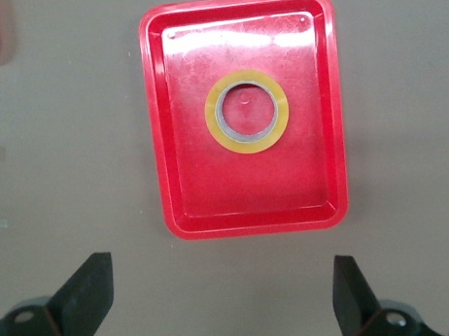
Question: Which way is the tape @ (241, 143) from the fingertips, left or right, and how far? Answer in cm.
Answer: 0.1 right

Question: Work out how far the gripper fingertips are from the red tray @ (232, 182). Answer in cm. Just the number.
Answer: 40.0

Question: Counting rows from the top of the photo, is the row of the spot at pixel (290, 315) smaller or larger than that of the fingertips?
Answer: larger

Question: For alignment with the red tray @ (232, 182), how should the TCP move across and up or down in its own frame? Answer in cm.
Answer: 1.3 left and 6.7 down

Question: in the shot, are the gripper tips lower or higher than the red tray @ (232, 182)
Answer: lower

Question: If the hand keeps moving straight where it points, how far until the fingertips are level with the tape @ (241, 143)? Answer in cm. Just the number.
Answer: 34.3

